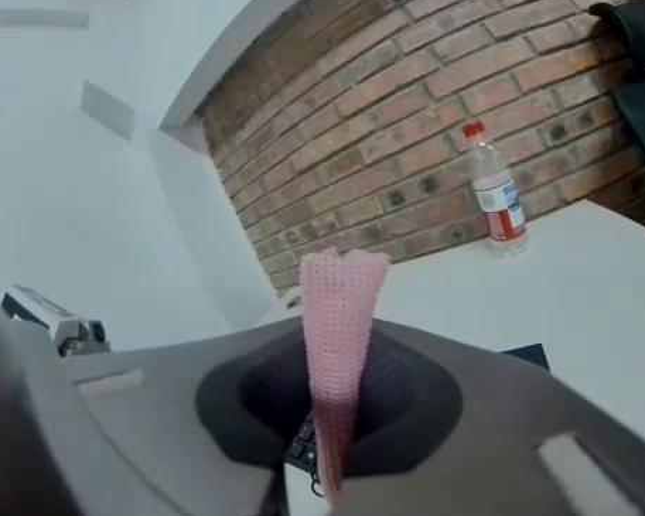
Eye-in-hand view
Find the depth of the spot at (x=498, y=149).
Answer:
295 millimetres
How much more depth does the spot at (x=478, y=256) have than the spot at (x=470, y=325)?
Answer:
108 millimetres
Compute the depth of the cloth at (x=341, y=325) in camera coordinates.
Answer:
78 millimetres
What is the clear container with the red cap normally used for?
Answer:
Holding a drink
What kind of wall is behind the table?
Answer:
The wall behind the table is made of exposed brick.
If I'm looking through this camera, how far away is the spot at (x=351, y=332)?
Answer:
81 millimetres
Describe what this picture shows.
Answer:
A pink knitted or woven item is held up in front of a dark gripper, with a red-capped plastic bottle on a white surface by a brick wall.
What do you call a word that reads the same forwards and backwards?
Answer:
A palindrome
